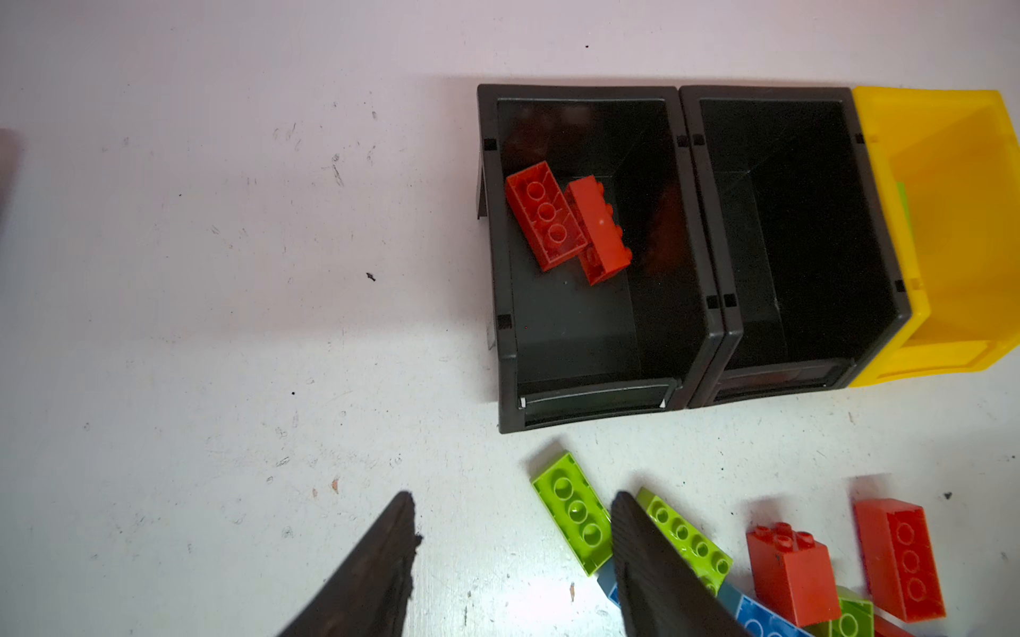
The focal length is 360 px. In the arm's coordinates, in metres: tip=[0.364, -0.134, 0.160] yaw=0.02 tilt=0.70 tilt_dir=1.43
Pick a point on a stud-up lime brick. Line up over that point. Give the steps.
Stud-up lime brick: pixel (564, 489)
Where the gripper would land: (478, 448)
Error right in the image ≈ 0.057 m
Error up in the image ≈ -0.024 m
Image right, in the arm's axes = (cos(yaw), sin(yaw)) = (cos(0.02), sin(0.02)) = (1.000, 0.020)
Image up, in the arm's axes = (-sin(yaw), cos(yaw)) = (-0.020, 1.000)
Move = error right × image right + error up × image up = 0.057 × (1.000, 0.020) + (-0.024) × (-0.020, 1.000) = (0.057, -0.023) m
Target = tip + move = (0.364, -0.134) + (0.057, -0.023) = (0.421, -0.157) m
Distance to move = √(0.057² + (-0.023)²) = 0.061 m
Lined up already (within 0.02 m)? 0.061 ≥ 0.02, so no
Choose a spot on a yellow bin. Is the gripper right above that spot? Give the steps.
Yellow bin: pixel (929, 197)
Where the gripper would land: (478, 448)
Error right in the image ≈ 0.346 m
Error up in the image ≈ 0.171 m
Image right, in the arm's axes = (cos(yaw), sin(yaw)) = (cos(0.02), sin(0.02)) = (1.000, 0.020)
Image up, in the arm's axes = (-sin(yaw), cos(yaw)) = (-0.020, 1.000)
Move = error right × image right + error up × image up = 0.346 × (1.000, 0.020) + 0.171 × (-0.020, 1.000) = (0.343, 0.178) m
Target = tip + move = (0.364, -0.134) + (0.343, 0.178) = (0.707, 0.044) m
Distance to move = √(0.343² + 0.178²) = 0.386 m
Lined up (within 0.02 m)? 0.386 ≥ 0.02, so no
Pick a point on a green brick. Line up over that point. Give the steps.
Green brick: pixel (851, 602)
Where the gripper would land: (478, 448)
Error right in the image ≈ 0.243 m
Error up in the image ≈ -0.093 m
Image right, in the arm's axes = (cos(yaw), sin(yaw)) = (cos(0.02), sin(0.02)) = (1.000, 0.020)
Image up, in the arm's axes = (-sin(yaw), cos(yaw)) = (-0.020, 1.000)
Move = error right × image right + error up × image up = 0.243 × (1.000, 0.020) + (-0.093) × (-0.020, 1.000) = (0.245, -0.088) m
Target = tip + move = (0.364, -0.134) + (0.245, -0.088) = (0.609, -0.222) m
Distance to move = √(0.245² + (-0.088)²) = 0.260 m
Lined up already (within 0.02 m)? 0.260 ≥ 0.02, so no
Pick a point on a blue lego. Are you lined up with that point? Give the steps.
Blue lego: pixel (741, 604)
Where the gripper would land: (478, 448)
Error right in the image ≈ 0.163 m
Error up in the image ≈ -0.087 m
Image right, in the arm's axes = (cos(yaw), sin(yaw)) = (cos(0.02), sin(0.02)) = (1.000, 0.020)
Image up, in the arm's axes = (-sin(yaw), cos(yaw)) = (-0.020, 1.000)
Move = error right × image right + error up × image up = 0.163 × (1.000, 0.020) + (-0.087) × (-0.020, 1.000) = (0.165, -0.084) m
Target = tip + move = (0.364, -0.134) + (0.165, -0.084) = (0.529, -0.218) m
Distance to move = √(0.165² + (-0.084)²) = 0.185 m
Lined up (within 0.02 m)? 0.185 ≥ 0.02, so no
